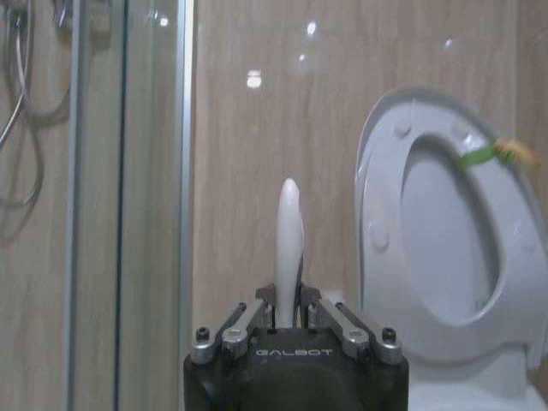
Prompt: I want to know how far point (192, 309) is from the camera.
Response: 33.7 in

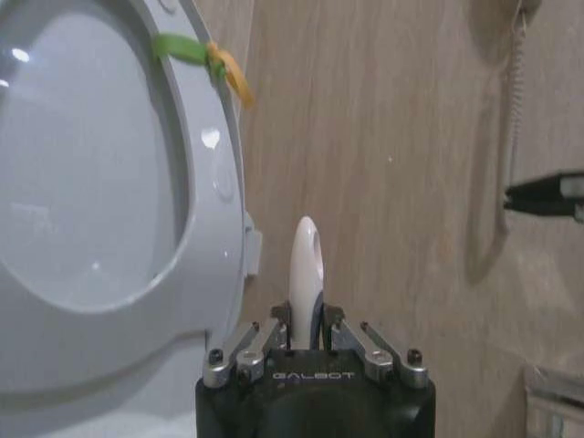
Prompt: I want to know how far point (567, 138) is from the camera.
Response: 18.1 in

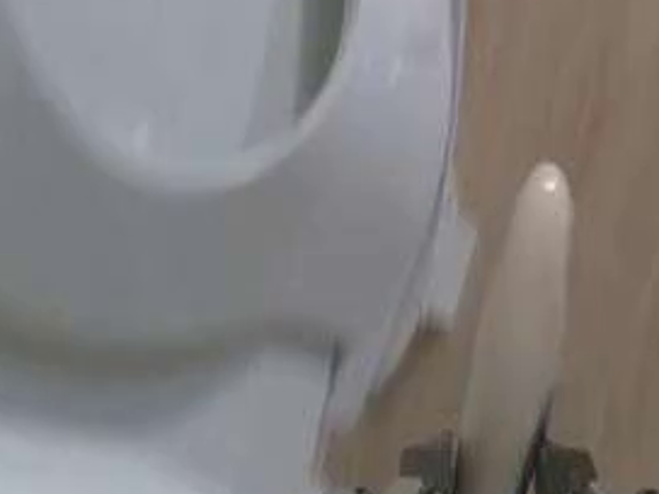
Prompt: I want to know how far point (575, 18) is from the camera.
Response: 32.3 in

